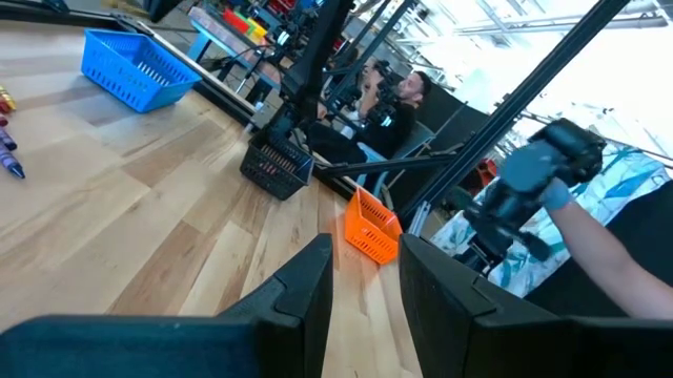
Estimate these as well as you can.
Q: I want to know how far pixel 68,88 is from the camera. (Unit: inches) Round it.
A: About 16 inches from the camera.
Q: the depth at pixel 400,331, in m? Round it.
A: I'd estimate 0.49 meters.
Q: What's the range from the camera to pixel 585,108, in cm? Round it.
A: The camera is 287 centimeters from pixel 585,108.
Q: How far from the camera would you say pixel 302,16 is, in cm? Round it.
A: 169 centimeters or so.
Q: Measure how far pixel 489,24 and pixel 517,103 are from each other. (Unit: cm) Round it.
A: roughly 403 centimeters
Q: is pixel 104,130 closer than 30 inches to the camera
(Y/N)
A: Y
